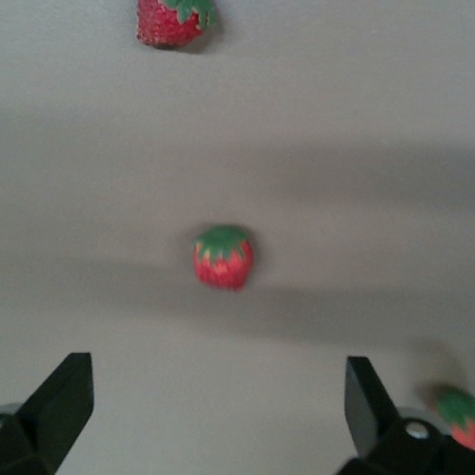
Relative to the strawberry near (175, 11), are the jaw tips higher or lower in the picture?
lower
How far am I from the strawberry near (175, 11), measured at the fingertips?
14.3 cm
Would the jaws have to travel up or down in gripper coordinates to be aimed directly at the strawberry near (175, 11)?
up
